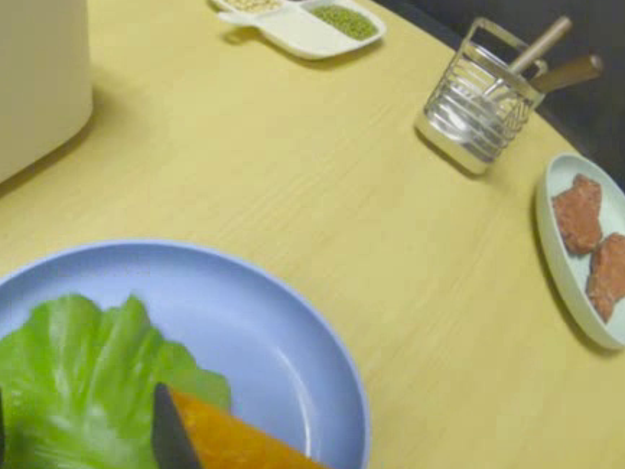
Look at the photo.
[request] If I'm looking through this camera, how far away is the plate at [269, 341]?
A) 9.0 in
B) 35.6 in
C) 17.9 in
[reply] A) 9.0 in
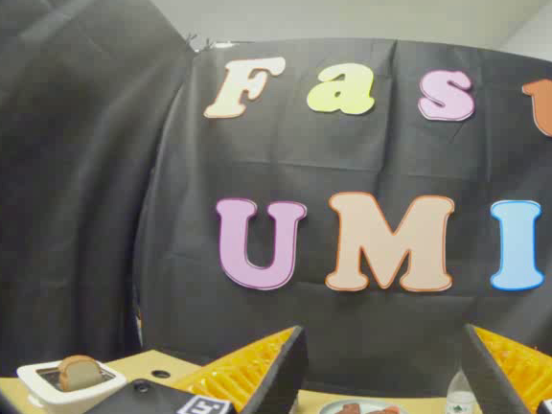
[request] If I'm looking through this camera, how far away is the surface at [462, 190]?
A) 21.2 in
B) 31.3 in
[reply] B) 31.3 in
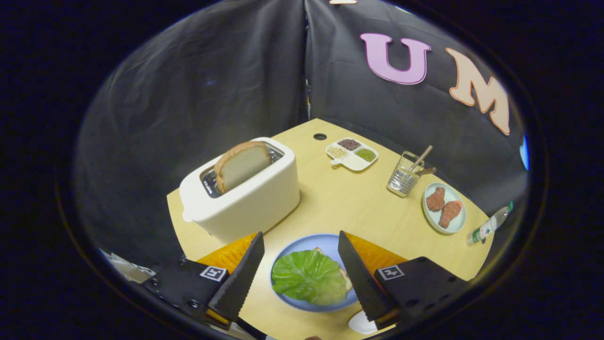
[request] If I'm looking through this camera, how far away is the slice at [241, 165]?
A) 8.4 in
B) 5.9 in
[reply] A) 8.4 in
